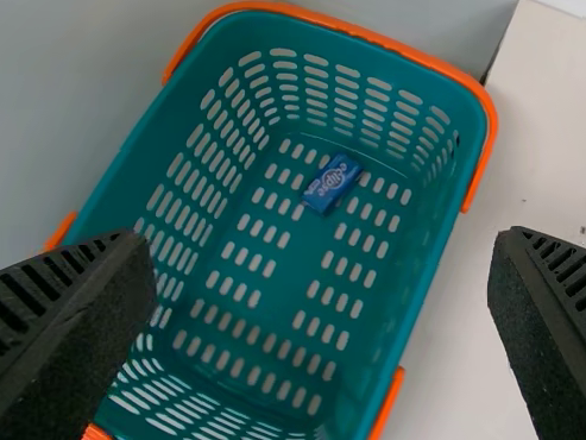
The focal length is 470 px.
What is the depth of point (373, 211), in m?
0.562
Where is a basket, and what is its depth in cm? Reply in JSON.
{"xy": [254, 379], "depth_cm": 49.6}
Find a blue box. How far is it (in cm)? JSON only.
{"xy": [334, 180], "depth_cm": 55.0}
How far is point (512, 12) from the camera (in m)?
0.517
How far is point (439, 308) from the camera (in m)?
0.390
